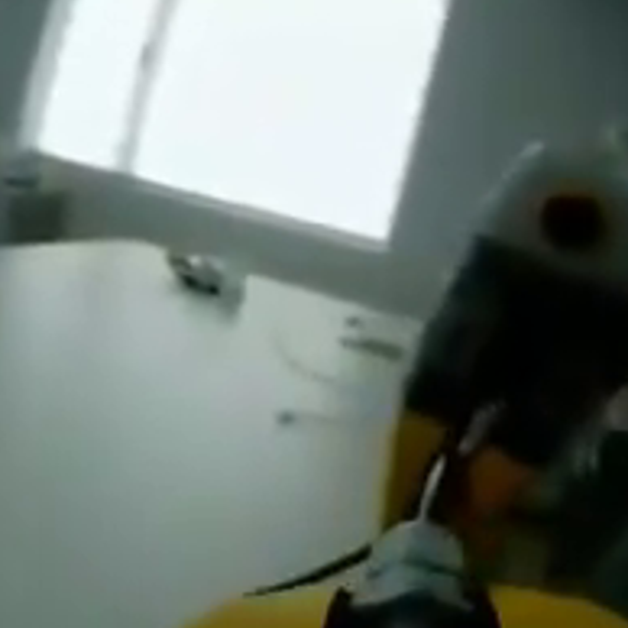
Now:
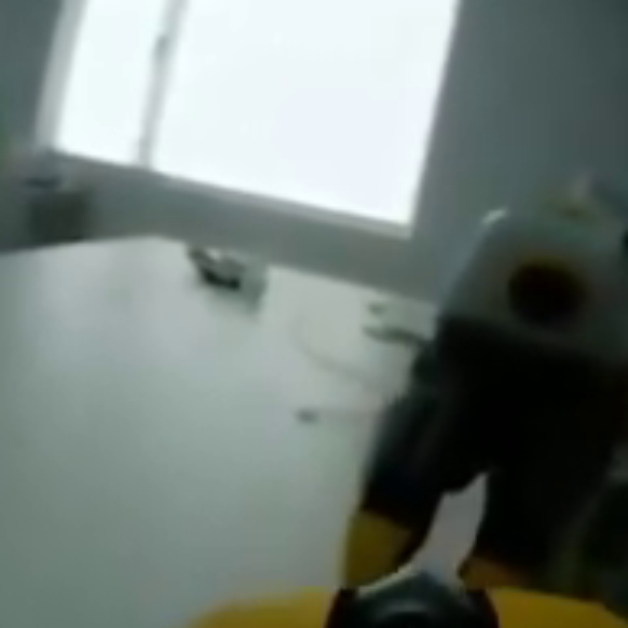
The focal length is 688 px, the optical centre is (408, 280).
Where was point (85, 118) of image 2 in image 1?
[68, 120]
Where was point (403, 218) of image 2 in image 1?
[380, 233]
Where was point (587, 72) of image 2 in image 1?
[568, 96]
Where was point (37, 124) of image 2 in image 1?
[20, 124]
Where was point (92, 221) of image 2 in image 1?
[70, 223]
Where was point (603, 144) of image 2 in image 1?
hidden
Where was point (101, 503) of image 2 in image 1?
[87, 491]
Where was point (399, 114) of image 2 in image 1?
[380, 130]
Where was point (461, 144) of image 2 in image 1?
[440, 162]
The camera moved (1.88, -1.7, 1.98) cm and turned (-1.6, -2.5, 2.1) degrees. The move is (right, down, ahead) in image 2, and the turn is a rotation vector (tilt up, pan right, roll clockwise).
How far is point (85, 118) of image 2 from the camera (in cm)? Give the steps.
Same point in image 1: (68, 120)
Lens distortion: too large to triangulate
Depth by eye: about 267.1 cm
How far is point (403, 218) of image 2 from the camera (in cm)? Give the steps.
Same point in image 1: (380, 233)
Lens distortion: small
Without the rotation = (380, 233) rotated by (1.6, 2.5, -2.1) degrees = (408, 214)
Shift in x = 408 - 403 = 5 px, too small to triangulate
Depth by eye: about 256.0 cm
